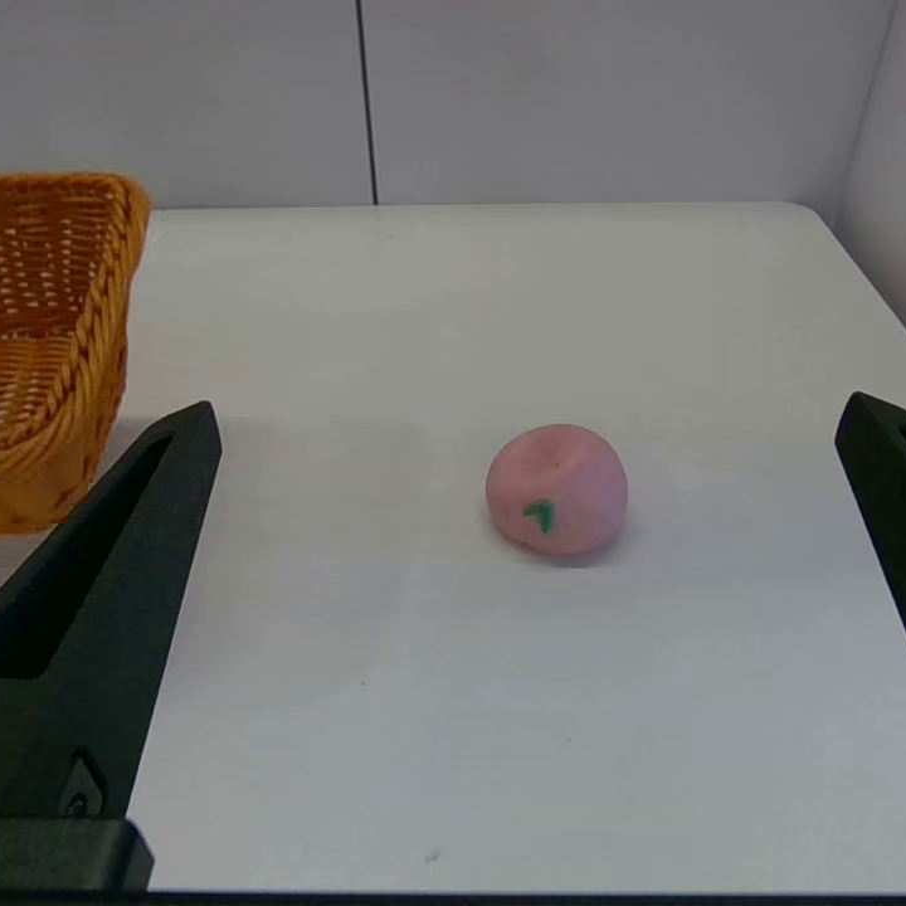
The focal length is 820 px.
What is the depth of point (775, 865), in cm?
27.2
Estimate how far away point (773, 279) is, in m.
0.566
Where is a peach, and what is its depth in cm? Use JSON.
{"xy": [556, 488], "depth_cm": 34.7}
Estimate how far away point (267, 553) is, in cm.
38.1
